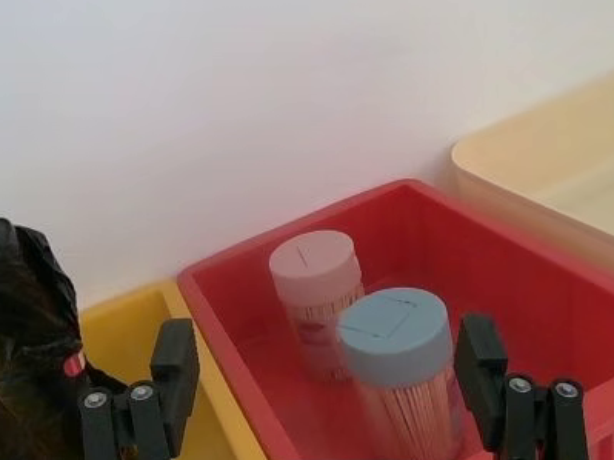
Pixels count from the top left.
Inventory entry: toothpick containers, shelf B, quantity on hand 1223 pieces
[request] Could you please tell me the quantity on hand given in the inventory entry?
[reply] The quantity on hand is 1223 pieces.
[request] how far away is the point at (3, 291) from the yellow bin at (126, 317)
Use m.
[reply] Approximately 0.125 m
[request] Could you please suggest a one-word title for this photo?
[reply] Toothpicks
[request] So how far away from us is the yellow bin at (126, 317) in this picture? Use m.
[reply] Approximately 0.376 m
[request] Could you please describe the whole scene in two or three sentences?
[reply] Several open plastic bins stand against a plain pale wall, and the one in the middle holds two lidded containers filled with thin wooden sticks that look like toothpicks. Something wrapped in crinkled black plastic sits at the left. Two dark gripper fingers reach into view from the lower part of the photo.
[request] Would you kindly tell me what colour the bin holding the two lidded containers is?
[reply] The bin holding the two lidded containers is red.
[request] camera to pixel (250, 174) distance pls
Use m.
[reply] Approximately 0.399 m
